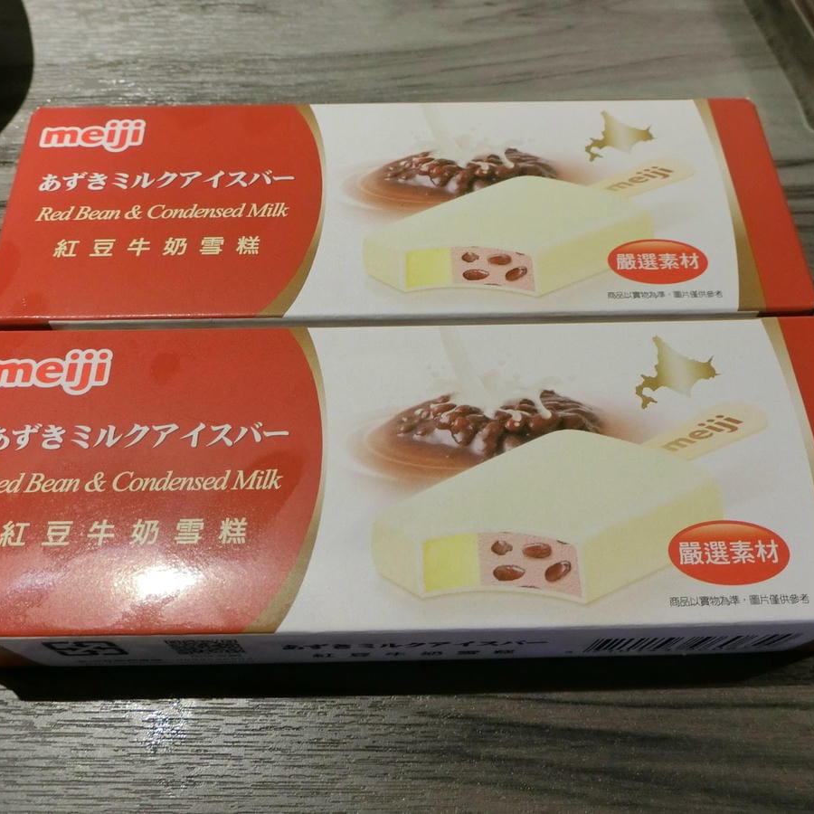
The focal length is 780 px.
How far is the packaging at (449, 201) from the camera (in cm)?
16.9
